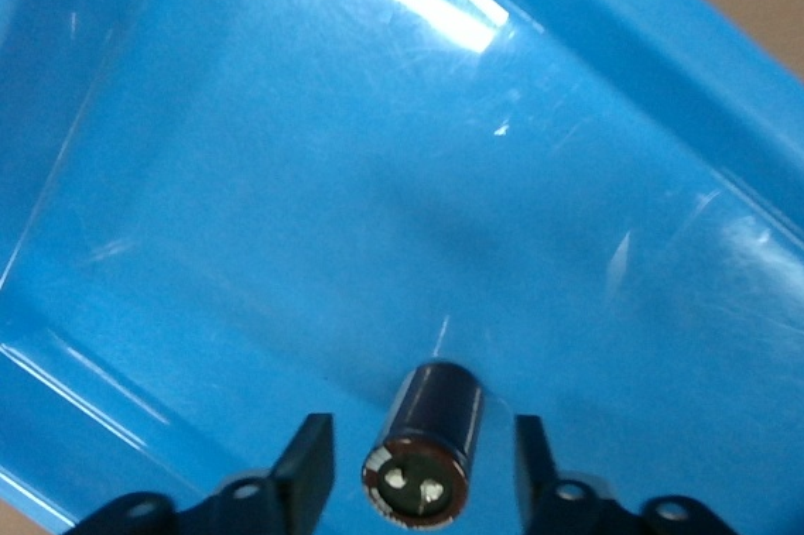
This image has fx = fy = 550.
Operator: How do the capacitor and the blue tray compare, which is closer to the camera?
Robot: capacitor
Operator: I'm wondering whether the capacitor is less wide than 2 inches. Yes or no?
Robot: Yes.
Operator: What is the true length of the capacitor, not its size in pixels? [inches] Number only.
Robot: 2.1
